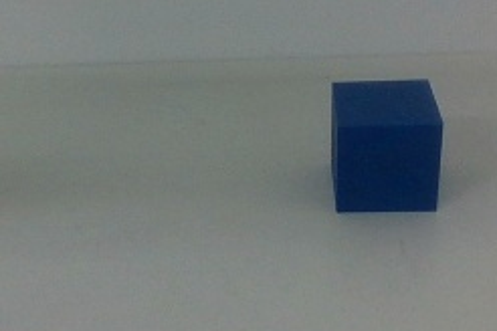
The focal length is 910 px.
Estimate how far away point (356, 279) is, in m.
0.411
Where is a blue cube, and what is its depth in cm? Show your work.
Position in the image: (386, 122)
Endpoints: (386, 81), (386, 210)
Size in the image = 210 - 81 = 129 px
Physical size: about 6.5 cm
Depth = focal length * physical size / size in the image = 910 * 6.5 / 129 = 45.9 cm
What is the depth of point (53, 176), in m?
0.513
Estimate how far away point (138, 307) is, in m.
0.403
